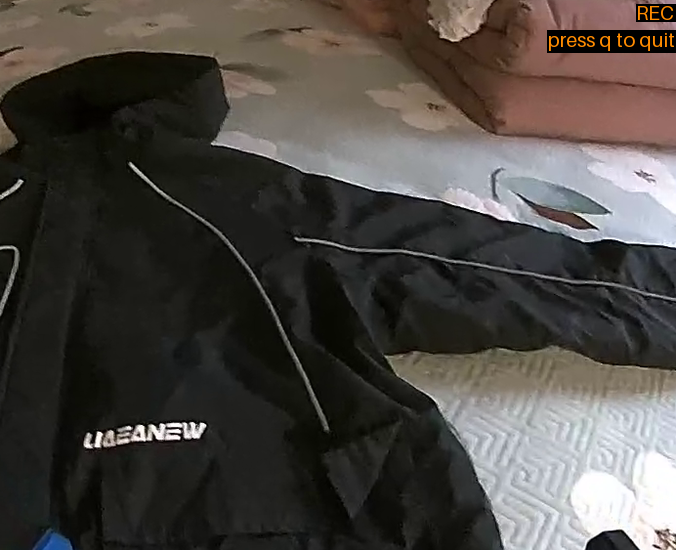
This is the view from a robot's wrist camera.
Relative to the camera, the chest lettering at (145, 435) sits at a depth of 13 in.
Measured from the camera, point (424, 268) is 19 in away.
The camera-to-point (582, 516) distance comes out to 13 in.
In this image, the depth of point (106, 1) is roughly 54 in.
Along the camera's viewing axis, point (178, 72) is 25 in out.
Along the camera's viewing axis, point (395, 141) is 30 in out.
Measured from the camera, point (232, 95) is 33 in away.
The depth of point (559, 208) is 26 in.
